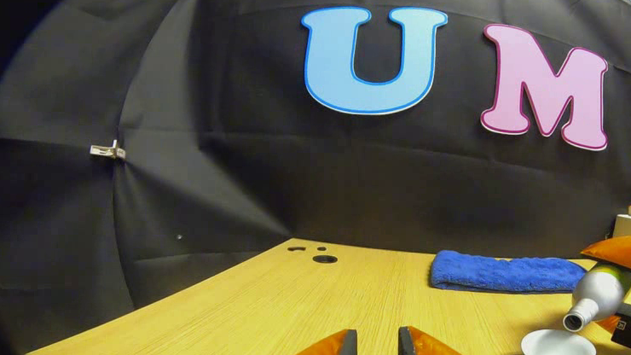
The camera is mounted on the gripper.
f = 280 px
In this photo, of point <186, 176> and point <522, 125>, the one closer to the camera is point <522, 125>.
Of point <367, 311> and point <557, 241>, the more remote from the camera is point <557, 241>.
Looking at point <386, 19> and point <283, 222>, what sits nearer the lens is point <386, 19>.
